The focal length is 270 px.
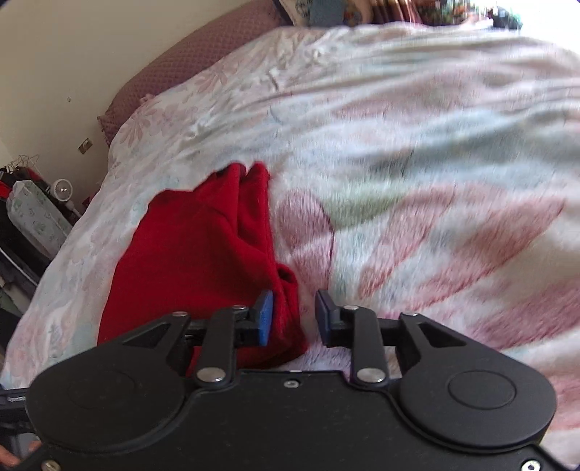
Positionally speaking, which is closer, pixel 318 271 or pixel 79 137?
pixel 318 271

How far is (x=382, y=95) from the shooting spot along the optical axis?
35.9 centimetres

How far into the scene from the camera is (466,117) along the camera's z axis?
0.231m

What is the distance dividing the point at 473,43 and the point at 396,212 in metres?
0.511

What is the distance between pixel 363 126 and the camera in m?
0.318

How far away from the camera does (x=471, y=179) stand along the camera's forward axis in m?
0.171

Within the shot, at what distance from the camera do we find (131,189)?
78.3 centimetres

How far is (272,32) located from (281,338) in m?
1.873

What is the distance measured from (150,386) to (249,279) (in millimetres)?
134

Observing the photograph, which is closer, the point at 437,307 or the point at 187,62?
the point at 437,307

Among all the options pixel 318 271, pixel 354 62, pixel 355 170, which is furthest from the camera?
pixel 354 62

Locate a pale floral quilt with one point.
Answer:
(225, 91)

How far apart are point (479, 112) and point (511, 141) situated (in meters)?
0.081

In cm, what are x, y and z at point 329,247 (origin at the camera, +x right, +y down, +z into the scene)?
(3.0, 1.3, 20.0)

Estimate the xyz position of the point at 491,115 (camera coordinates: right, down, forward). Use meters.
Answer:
(0.218, -0.124, 0.208)

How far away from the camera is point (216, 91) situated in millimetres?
1344

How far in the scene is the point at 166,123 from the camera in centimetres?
136.5

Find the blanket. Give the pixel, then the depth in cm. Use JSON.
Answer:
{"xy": [417, 199], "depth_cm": 18.7}

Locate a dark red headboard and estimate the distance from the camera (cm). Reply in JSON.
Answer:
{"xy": [189, 54], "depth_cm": 156.8}

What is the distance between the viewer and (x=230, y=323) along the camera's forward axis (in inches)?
3.22
